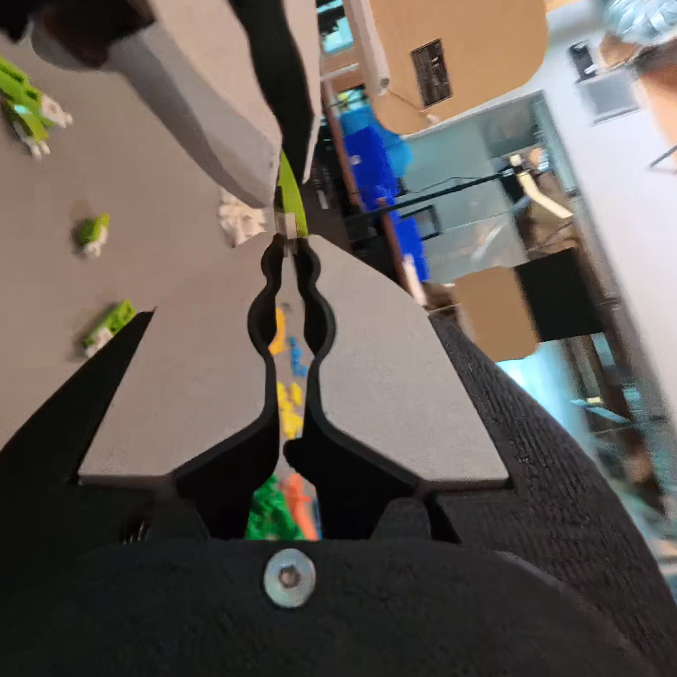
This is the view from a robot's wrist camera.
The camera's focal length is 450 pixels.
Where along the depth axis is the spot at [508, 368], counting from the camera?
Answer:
4040 millimetres
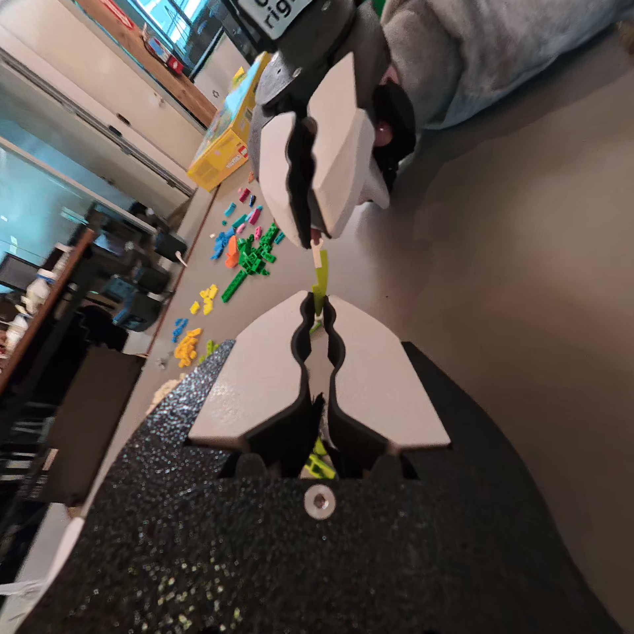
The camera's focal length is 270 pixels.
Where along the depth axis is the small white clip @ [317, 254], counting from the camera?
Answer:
128 millimetres
